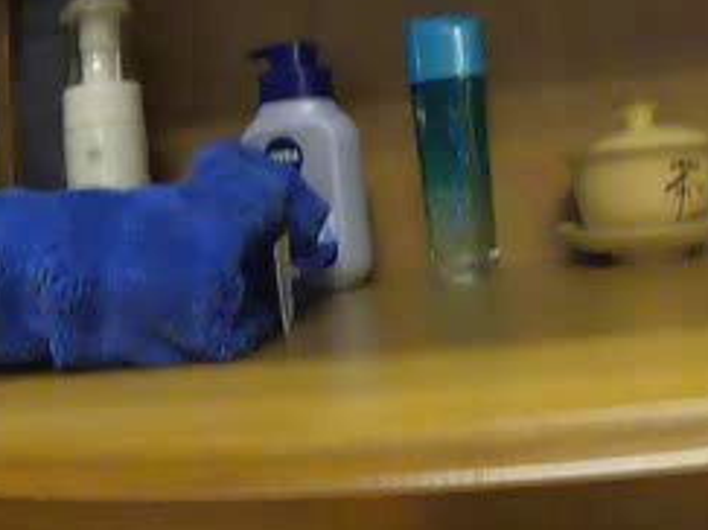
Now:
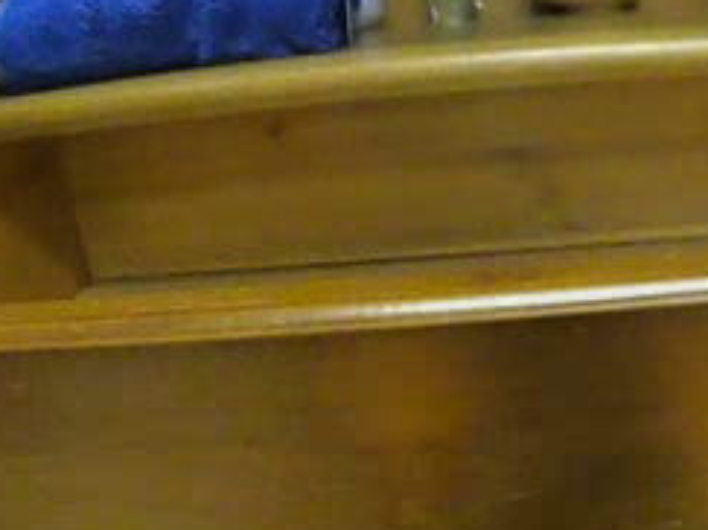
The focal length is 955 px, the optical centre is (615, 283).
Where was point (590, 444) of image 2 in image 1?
moved
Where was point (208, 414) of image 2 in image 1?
moved
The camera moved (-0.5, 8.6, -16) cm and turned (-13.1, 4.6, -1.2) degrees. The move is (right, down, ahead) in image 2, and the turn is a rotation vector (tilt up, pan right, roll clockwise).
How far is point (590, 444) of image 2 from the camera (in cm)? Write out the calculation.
In image 1: it moved, so can't triangulate
Depth by eye ≈ 14.1 cm
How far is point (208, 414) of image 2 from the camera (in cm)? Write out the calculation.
In image 1: it moved, so can't triangulate
Depth by eye ≈ 13.3 cm
